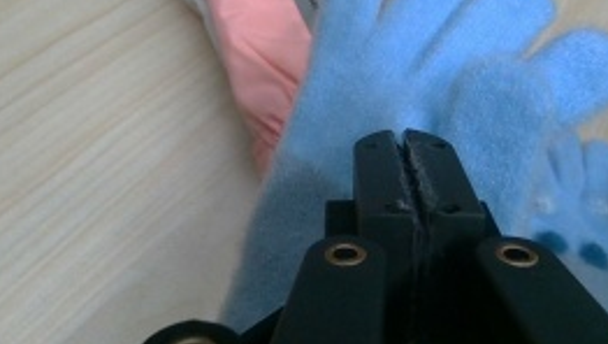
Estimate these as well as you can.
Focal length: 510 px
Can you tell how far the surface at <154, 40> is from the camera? approximately 0.25m
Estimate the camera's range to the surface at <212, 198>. approximately 0.22m
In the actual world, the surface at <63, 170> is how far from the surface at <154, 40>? approximately 0.07m
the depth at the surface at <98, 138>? approximately 0.23m
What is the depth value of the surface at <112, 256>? approximately 0.21m
